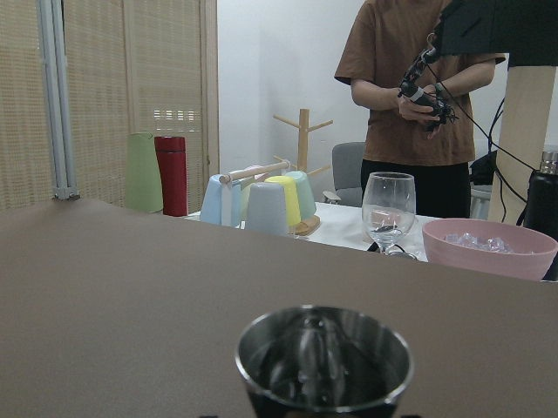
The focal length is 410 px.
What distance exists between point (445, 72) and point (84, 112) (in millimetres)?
1204

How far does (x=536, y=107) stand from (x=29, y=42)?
1.336 meters

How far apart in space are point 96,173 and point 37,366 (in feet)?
4.128

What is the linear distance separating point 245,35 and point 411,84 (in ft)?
5.694

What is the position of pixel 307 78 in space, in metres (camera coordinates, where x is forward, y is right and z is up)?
(2.521, 0.173, 0.825)

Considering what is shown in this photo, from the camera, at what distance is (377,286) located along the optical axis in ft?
1.403

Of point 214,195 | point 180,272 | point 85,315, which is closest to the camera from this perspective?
point 85,315

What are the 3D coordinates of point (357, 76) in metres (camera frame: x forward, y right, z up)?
(1.436, 0.274, 0.480)

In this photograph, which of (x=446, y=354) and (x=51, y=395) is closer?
(x=51, y=395)

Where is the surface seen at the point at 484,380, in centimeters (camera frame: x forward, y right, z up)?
(27.9, 14.1, -11.7)

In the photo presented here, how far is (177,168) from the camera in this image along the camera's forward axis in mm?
841

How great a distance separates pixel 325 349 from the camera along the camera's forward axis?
0.464ft

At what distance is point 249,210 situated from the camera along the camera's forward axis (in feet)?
2.223

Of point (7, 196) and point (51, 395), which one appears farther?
point (7, 196)

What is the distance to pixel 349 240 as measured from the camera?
922 mm

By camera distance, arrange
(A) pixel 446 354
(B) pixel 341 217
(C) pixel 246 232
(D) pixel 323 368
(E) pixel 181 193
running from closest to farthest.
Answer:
(D) pixel 323 368, (A) pixel 446 354, (C) pixel 246 232, (E) pixel 181 193, (B) pixel 341 217

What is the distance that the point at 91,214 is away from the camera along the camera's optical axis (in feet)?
2.220

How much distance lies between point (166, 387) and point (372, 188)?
0.401m

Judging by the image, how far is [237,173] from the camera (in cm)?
70.2

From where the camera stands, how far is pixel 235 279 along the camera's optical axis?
1.444ft

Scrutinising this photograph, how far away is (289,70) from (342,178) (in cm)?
83.7

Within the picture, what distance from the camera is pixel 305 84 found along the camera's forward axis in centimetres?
253.1
